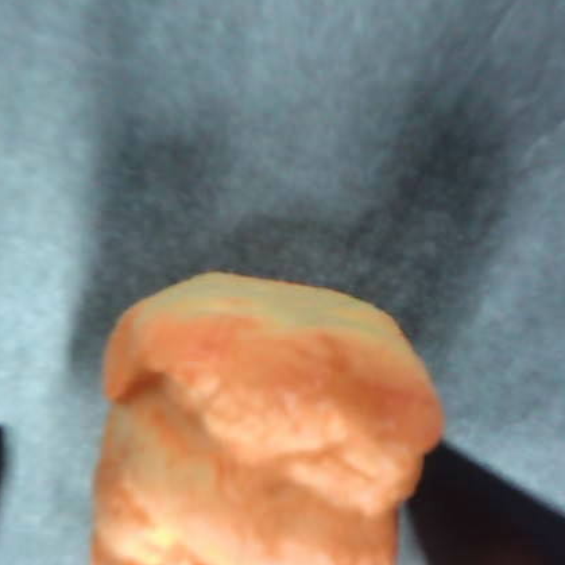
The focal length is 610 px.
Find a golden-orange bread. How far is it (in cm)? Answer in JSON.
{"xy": [275, 418], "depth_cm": 9.3}
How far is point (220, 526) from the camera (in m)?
0.099
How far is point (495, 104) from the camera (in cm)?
10.7
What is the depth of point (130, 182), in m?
0.123
